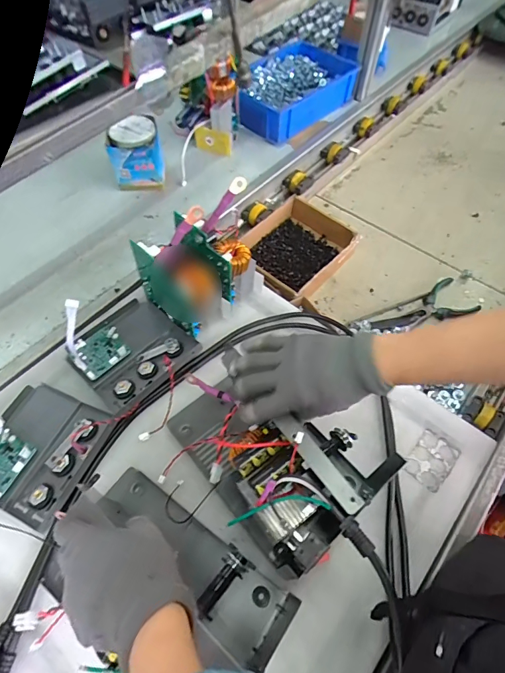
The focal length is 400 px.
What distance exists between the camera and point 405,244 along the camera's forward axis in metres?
0.856

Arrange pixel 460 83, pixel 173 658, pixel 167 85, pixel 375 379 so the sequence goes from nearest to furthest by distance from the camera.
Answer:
pixel 173 658, pixel 375 379, pixel 167 85, pixel 460 83

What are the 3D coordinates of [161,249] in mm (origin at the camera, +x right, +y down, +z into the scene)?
(-125, -119, 543)

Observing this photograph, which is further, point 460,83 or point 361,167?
point 460,83

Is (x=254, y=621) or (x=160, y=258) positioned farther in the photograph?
(x=160, y=258)

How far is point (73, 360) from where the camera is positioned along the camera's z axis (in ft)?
1.878

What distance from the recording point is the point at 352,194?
891mm

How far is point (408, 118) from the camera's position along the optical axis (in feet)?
3.161

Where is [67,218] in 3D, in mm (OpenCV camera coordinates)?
(-353, -225, 758)

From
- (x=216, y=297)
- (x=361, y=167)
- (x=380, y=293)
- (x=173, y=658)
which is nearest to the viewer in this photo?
(x=173, y=658)

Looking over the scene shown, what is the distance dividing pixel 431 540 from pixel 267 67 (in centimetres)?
102.6

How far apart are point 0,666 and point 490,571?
51.2 centimetres

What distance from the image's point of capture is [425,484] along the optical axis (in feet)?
1.705

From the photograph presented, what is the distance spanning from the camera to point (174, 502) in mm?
491

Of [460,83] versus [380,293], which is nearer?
[380,293]

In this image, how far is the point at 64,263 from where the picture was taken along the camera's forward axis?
71.4 centimetres

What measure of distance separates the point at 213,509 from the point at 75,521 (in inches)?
7.66

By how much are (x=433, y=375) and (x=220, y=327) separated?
371 mm

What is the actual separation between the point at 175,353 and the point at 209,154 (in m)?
0.513

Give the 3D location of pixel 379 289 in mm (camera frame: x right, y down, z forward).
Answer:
(256, -95, 798)

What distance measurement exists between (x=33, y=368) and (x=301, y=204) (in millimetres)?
588

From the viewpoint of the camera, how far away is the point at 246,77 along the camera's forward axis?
1.910 ft

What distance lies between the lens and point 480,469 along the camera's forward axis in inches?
20.92
